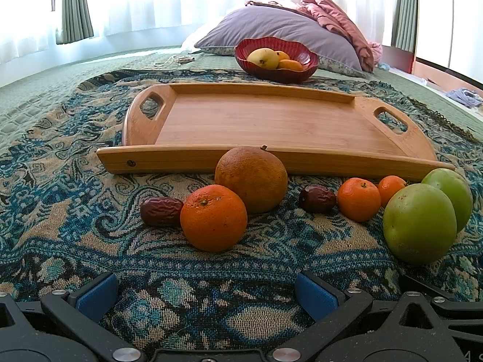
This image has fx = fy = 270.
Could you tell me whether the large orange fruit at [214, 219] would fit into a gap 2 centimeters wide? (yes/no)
No
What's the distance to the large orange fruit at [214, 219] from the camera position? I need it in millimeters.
154 millimeters
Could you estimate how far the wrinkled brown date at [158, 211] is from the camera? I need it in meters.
0.174 meters
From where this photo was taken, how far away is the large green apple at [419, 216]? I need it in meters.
0.134 meters
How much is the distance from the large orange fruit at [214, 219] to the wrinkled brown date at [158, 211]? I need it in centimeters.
4.1 centimeters
